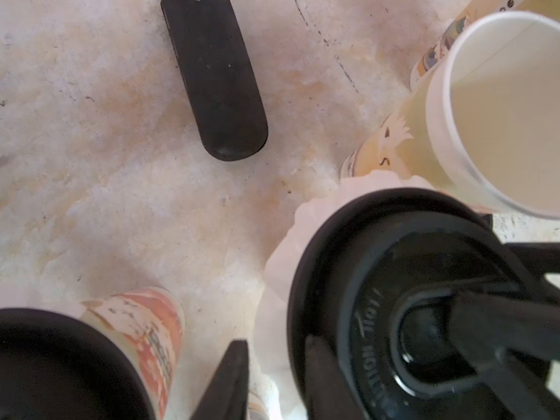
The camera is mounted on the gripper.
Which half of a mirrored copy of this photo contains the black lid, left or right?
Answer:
Left.
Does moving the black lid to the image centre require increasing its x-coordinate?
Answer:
No.
